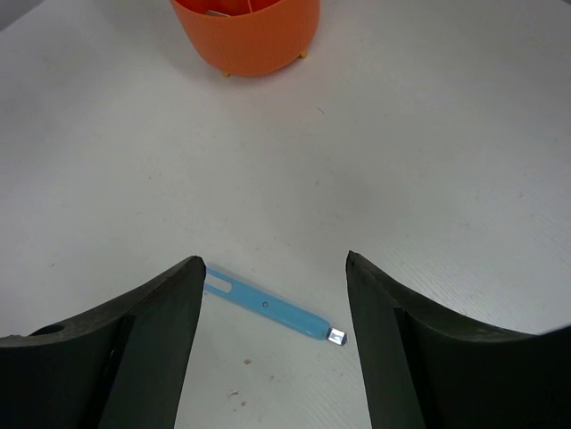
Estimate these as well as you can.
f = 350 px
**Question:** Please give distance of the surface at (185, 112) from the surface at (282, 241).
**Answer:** 182 millimetres.

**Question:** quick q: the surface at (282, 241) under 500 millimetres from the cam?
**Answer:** Yes.

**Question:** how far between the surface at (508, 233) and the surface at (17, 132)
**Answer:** 525 millimetres.

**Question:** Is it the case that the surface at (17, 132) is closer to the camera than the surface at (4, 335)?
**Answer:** No.

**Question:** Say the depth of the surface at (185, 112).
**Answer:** 382 millimetres.

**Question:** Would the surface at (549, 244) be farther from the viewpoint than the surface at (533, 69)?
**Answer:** No.

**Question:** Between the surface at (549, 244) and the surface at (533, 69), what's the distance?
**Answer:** 180 millimetres.

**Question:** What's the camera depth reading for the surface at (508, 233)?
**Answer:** 305 millimetres.

